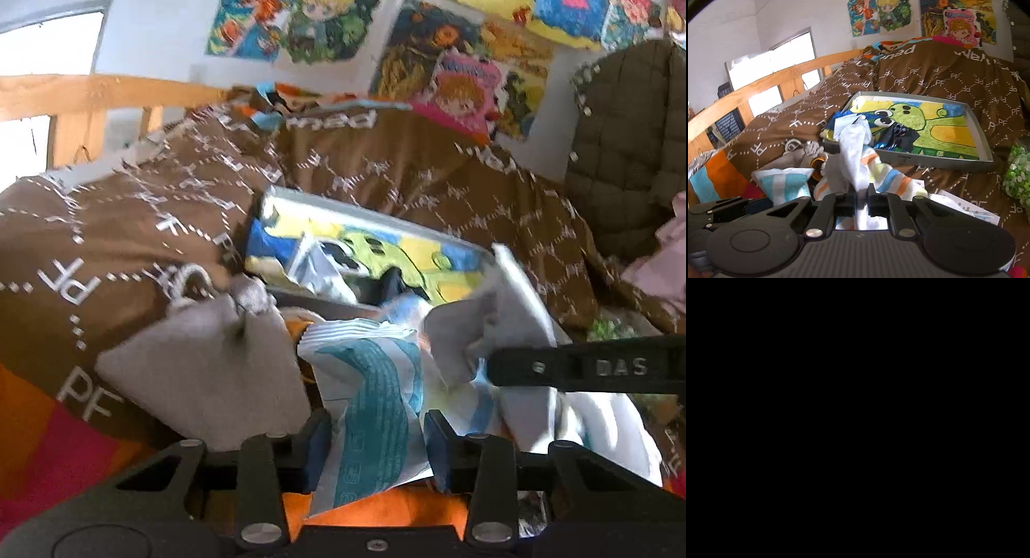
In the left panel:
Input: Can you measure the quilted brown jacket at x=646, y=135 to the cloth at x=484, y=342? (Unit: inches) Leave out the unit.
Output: 34.9
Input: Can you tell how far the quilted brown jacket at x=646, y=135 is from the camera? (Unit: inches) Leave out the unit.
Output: 26.4
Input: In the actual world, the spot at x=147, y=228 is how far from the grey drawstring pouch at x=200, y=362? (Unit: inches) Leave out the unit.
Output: 4.6
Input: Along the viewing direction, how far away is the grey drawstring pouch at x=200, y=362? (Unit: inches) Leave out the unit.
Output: 7.4
